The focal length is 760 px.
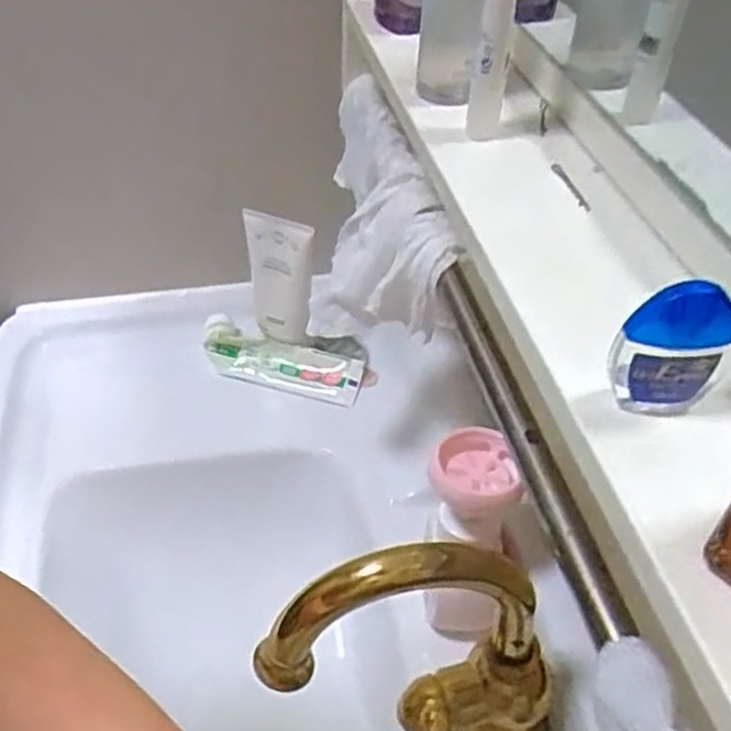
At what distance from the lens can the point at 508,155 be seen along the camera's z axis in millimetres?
434

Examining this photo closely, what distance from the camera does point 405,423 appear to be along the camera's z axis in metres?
0.700

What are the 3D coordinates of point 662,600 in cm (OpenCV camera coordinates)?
(9.0, 7.2, 24.3)

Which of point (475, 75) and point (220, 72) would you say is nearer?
point (475, 75)

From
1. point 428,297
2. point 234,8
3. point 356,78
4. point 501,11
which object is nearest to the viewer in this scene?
point 501,11

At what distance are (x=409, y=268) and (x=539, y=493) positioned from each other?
187mm

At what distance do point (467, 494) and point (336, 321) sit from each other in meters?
0.163

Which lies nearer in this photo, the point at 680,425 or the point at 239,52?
the point at 680,425

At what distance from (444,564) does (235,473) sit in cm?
38.1

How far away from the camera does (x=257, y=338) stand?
31.69 inches

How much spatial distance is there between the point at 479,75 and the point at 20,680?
0.380 m

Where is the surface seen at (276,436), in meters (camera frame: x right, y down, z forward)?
(-0.091, 0.072, 0.757)

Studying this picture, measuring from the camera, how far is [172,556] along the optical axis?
0.709 meters

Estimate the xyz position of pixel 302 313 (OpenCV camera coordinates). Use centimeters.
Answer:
(-6.5, -5.3, 77.4)

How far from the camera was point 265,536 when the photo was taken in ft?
2.351

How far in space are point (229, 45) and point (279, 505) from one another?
52.1 cm

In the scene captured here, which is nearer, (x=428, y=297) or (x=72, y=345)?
(x=428, y=297)

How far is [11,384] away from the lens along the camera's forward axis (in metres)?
0.745

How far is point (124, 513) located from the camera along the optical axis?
0.714 meters

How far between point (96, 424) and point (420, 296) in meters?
0.407

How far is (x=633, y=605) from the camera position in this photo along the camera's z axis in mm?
316

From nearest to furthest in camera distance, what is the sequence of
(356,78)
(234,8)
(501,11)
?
(501,11)
(356,78)
(234,8)

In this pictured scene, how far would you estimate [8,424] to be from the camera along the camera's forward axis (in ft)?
2.388
